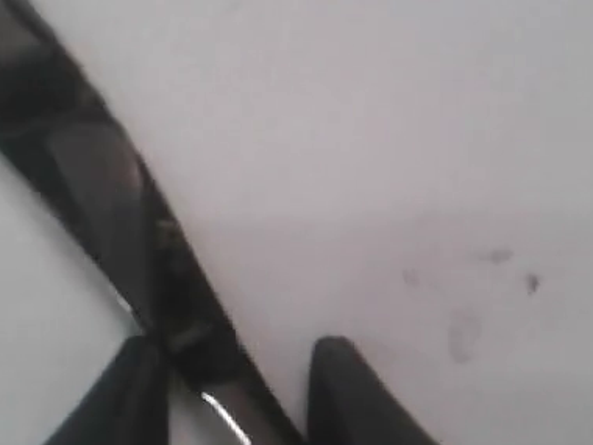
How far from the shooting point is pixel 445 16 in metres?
0.114

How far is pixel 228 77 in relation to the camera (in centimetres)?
11.3

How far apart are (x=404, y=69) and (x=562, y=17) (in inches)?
0.91

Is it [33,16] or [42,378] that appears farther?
[42,378]

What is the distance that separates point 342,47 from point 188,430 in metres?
0.066

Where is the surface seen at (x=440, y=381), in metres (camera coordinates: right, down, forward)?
(0.024, 0.027, 0.133)

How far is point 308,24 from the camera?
112 millimetres

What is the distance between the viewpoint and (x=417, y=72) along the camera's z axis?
0.381 feet

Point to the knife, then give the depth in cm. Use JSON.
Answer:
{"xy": [61, 144], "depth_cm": 11.0}

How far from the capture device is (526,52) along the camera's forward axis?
0.383 feet

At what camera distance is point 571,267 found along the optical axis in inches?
5.10

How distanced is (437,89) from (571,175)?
0.026 meters

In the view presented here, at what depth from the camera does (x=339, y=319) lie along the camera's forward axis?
0.422 feet

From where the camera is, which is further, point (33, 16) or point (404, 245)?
point (404, 245)

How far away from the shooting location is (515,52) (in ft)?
0.382

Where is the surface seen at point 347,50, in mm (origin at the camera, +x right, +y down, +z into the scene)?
(7, -25, 114)

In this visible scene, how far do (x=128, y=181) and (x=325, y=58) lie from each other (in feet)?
0.112
